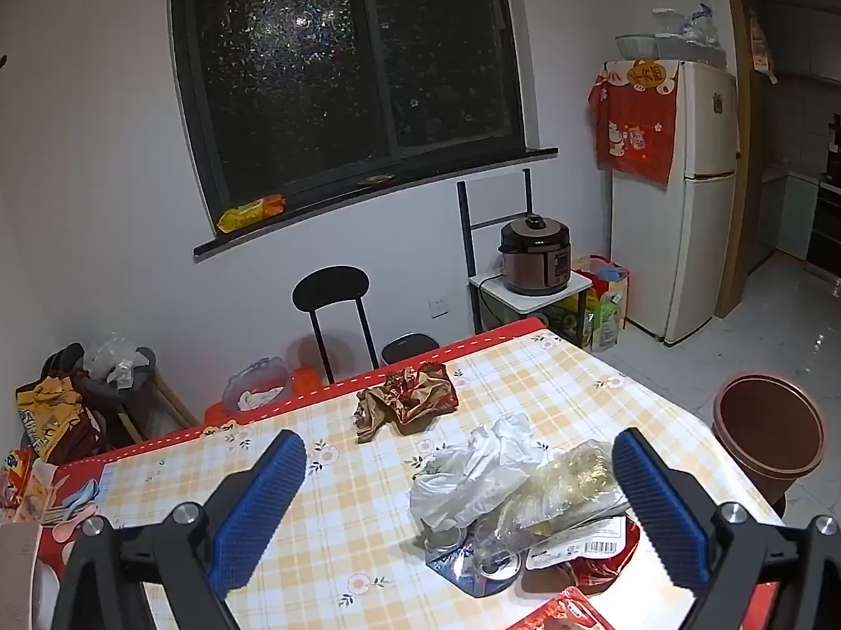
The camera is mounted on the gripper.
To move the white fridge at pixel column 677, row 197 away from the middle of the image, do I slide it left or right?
Right.

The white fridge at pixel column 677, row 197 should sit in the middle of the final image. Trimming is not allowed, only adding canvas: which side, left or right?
Right.

